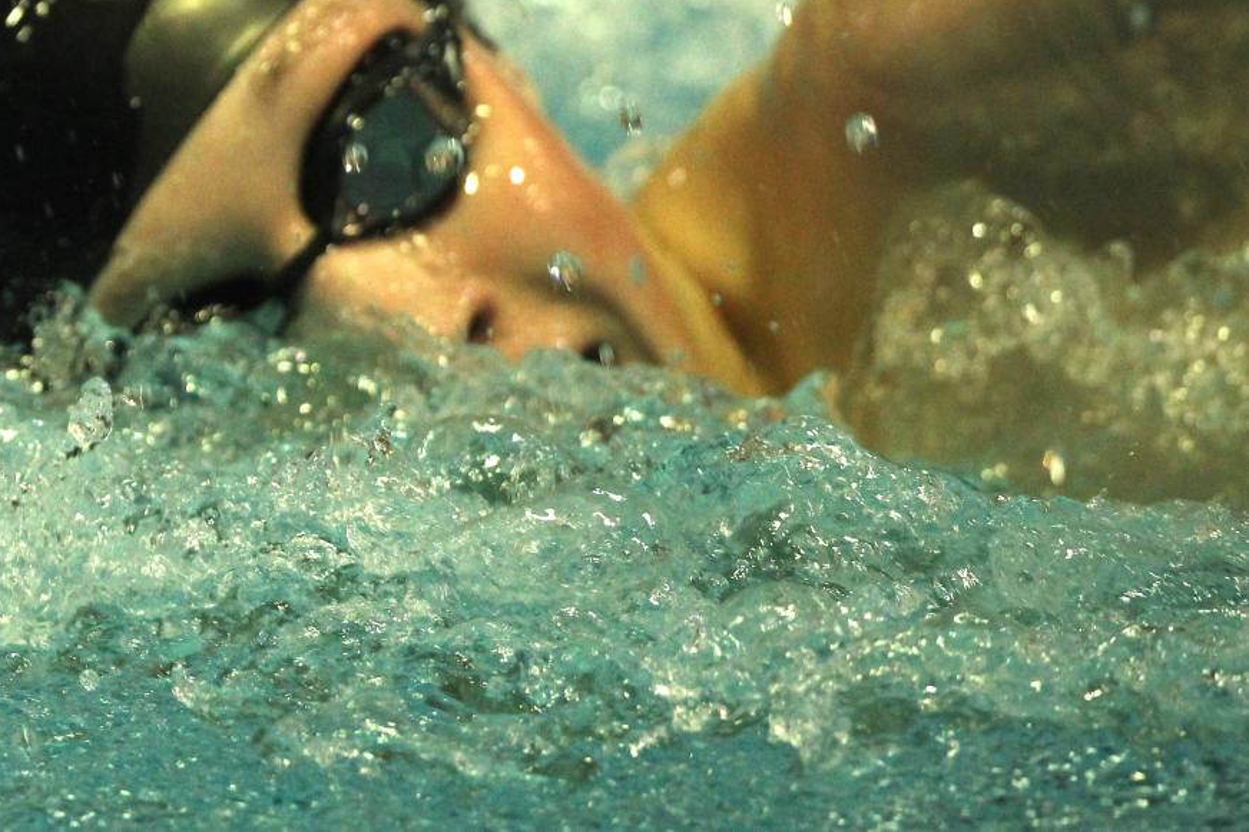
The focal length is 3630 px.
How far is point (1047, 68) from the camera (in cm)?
101.8
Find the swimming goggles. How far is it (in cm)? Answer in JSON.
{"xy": [368, 159], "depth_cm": 102.8}
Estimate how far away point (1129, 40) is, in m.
1.006
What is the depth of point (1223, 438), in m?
1.011
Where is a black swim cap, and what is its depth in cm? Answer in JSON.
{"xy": [22, 39], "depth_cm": 100.3}
